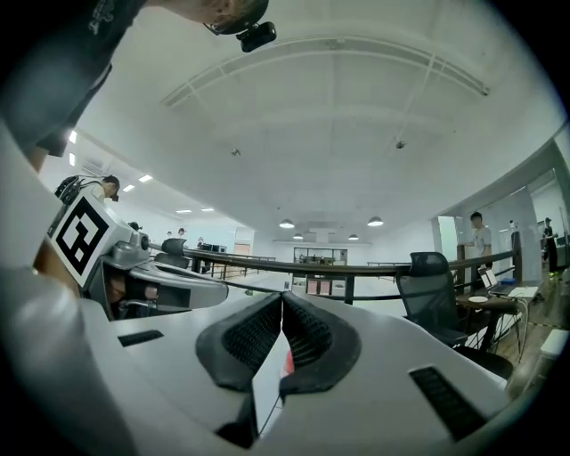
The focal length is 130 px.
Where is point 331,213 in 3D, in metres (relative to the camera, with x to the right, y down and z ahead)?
(2.138, -0.516, 5.811)

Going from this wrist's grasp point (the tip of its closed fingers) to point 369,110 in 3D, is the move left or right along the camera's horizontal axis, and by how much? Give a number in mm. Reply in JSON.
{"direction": "right", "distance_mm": 1555}

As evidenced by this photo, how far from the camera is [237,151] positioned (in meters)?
2.26

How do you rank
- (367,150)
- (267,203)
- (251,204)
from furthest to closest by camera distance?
(267,203)
(251,204)
(367,150)

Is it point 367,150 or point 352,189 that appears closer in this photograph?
point 367,150

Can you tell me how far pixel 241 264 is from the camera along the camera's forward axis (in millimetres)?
1077

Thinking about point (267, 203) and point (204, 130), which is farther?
point (267, 203)

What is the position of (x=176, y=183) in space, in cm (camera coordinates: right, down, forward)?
(-231.3, -88.1, 237.1)

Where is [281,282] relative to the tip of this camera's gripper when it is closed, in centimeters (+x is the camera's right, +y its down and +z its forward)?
(-12.2, 324.1, 713.0)

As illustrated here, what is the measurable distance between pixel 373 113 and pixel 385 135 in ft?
2.13

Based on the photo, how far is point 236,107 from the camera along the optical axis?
196.0 cm

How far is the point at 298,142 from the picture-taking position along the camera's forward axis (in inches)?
108.82

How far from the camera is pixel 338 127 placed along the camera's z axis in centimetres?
226.4

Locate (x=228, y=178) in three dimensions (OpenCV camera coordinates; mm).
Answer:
(-1547, -1285, 3460)

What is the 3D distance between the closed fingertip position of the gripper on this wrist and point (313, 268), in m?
0.89

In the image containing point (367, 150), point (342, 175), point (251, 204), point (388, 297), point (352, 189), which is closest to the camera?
point (388, 297)

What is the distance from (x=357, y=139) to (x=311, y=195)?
8.206 feet

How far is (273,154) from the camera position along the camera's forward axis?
10.268 ft

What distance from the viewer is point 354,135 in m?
2.36

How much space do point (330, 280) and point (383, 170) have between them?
6.54 metres

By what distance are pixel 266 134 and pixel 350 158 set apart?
211.7cm

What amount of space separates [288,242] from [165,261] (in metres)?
6.27

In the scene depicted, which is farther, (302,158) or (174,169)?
(302,158)

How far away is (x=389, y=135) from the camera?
2106mm

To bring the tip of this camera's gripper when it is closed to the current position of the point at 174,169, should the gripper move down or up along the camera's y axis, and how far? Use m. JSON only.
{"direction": "up", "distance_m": 1.196}

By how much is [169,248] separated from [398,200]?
5971 millimetres

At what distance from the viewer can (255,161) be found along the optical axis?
3.36 meters
